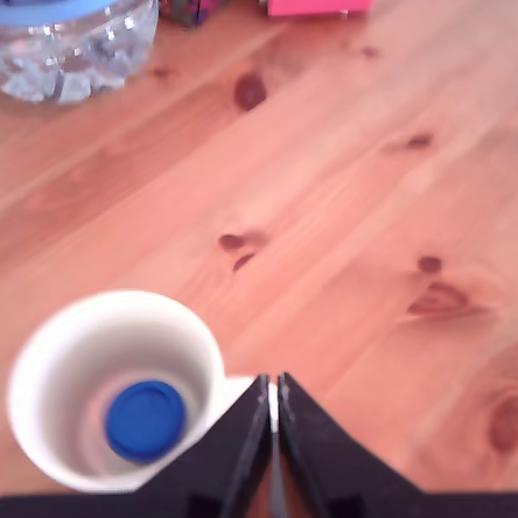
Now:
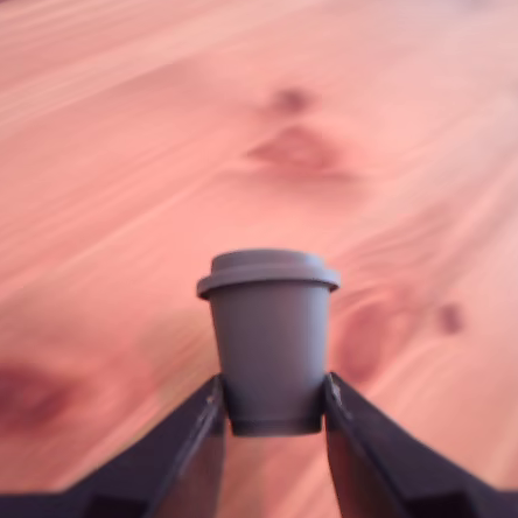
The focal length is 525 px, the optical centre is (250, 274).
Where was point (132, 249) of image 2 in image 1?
[354, 386]
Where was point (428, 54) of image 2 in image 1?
out of view
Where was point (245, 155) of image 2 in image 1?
[408, 311]
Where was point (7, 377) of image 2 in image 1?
hidden
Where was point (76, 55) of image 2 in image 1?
[301, 272]
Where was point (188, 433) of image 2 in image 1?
on the gripper
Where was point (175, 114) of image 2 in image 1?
[361, 295]
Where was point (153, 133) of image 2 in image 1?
[351, 311]
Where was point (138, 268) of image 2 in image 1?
[360, 398]
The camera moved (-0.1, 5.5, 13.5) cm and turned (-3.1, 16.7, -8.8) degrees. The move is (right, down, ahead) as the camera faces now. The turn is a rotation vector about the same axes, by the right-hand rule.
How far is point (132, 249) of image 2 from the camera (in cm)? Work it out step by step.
Match in image 1: (354, 386)
Lens distortion: small
Without the rotation = (354, 386) rotated by (3.1, -16.7, 8.8) degrees = (184, 358)
Shift in y = 358 - 249 = 109 px
Pixels from centre = 358 - 274 = 84 px
Depth = (focal length × move down - pixels from centre × move ahead) / shift = (525 × 5.5 - 84 × 13.5) / 109 = (2887.5 - 1134) / 109 = 1753.5 / 109 = 16.1 cm
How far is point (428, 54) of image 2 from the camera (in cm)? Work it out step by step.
Match in image 1: out of view, so can't triangulate
Depth ≈ 26.8 cm
